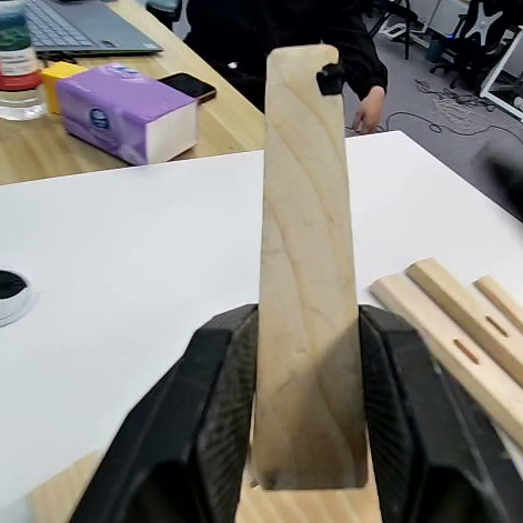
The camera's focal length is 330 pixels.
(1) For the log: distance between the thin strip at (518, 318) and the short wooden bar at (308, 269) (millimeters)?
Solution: Around 400 mm
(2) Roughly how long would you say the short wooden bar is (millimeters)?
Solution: Around 139 mm
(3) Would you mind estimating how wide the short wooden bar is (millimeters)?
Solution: Around 26 mm
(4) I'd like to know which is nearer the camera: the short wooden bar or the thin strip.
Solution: The short wooden bar
